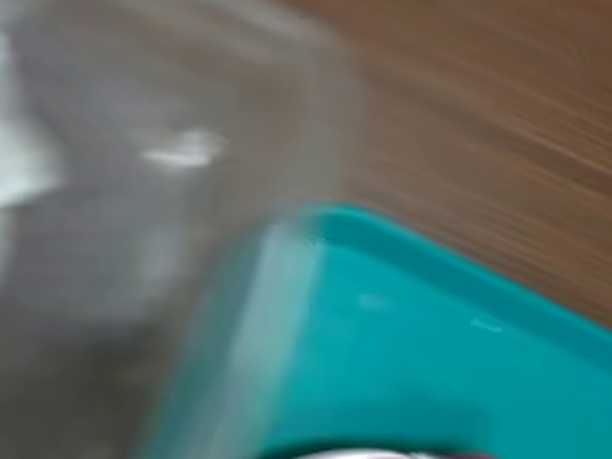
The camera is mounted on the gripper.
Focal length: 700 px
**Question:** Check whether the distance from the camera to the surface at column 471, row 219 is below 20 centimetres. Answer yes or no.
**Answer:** No.

